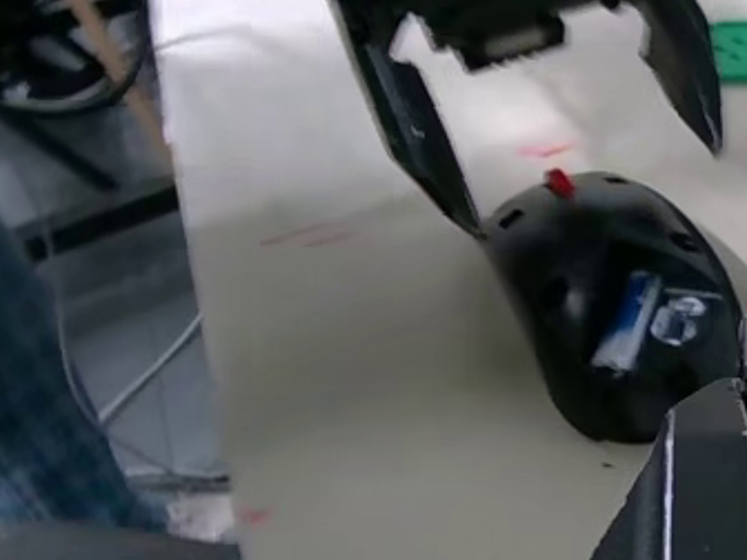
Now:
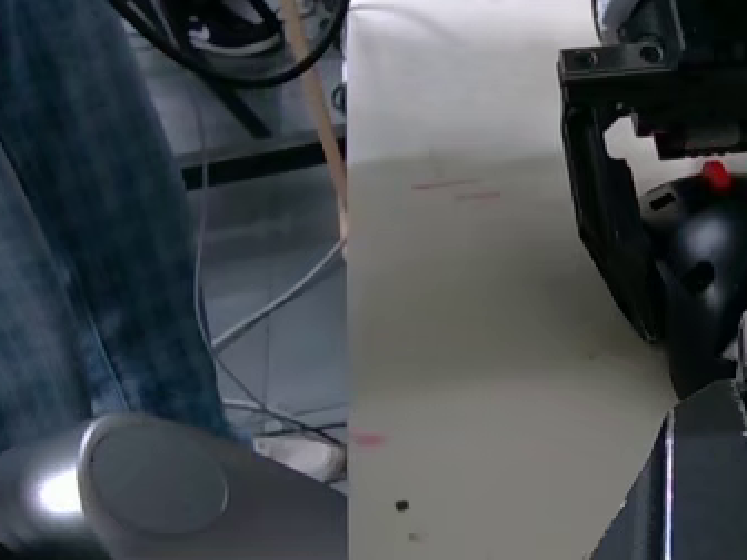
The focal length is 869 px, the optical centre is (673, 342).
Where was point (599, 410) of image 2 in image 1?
[483, 436]
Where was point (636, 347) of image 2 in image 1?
[511, 366]
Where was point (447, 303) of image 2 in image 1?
[315, 357]
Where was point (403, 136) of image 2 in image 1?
[240, 189]
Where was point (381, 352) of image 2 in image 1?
[255, 421]
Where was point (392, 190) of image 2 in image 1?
[238, 248]
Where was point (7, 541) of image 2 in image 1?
out of view
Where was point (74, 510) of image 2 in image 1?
out of view
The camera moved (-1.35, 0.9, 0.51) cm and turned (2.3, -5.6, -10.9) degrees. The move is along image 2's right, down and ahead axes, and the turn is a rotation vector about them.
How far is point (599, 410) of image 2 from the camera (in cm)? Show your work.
In image 1: (483, 436)
Lens distortion: small
Corrected for the turn = (483, 436) rotated by (-2.3, 5.6, 10.9) degrees = (552, 440)
Shift in x = 552 - 599 = -47 px
Pixels from centre = 552 - 673 = -121 px
Depth = (focal length * move right - pixels from centre * move ahead) / shift = (869 * (-1.35) - (-121) * 0.51) / (-47) = (-1173.15 - (-61.71)) / (-47) = -1111.44 / (-47) = 23.6 cm
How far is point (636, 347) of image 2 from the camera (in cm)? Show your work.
In image 1: (511, 366)
Lens distortion: small
Corrected for the turn = (511, 366) rotated by (-2.3, 5.6, 10.9) degrees = (592, 378)
Shift in x = 592 - 636 = -44 px
Pixels from centre = 592 - 673 = -81 px
Depth = (focal length * move right - pixels from centre * move ahead) / shift = (869 * (-1.35) - (-81) * 0.51) / (-44) = (-1173.15 - (-41.31)) / (-44) = -1131.84 / (-44) = 25.7 cm
